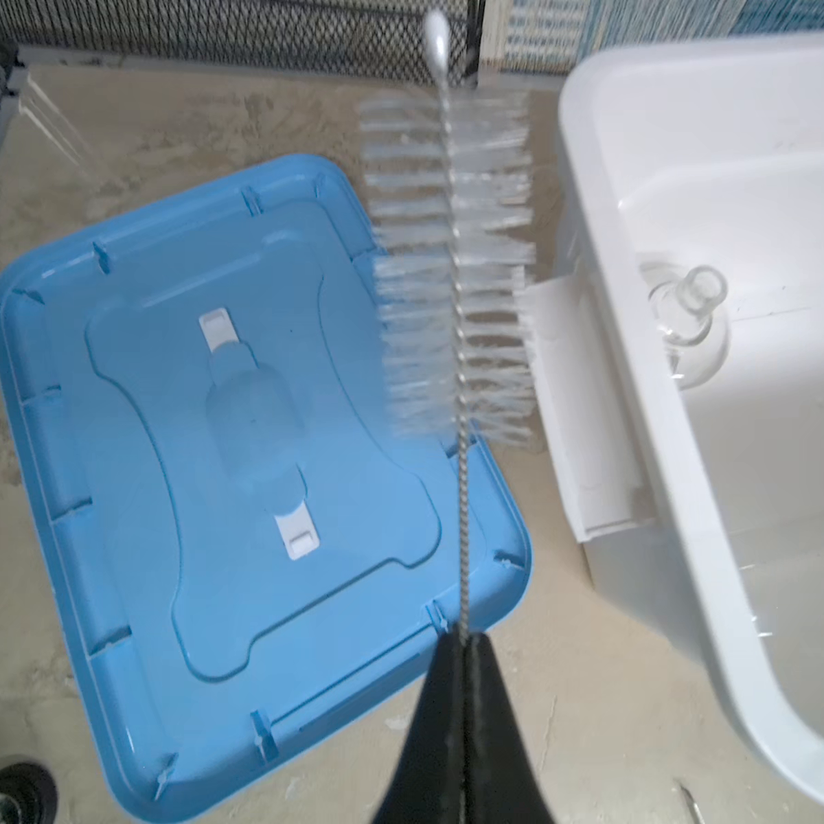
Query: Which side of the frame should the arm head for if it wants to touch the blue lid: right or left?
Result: left
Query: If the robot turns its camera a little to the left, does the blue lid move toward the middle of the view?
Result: yes
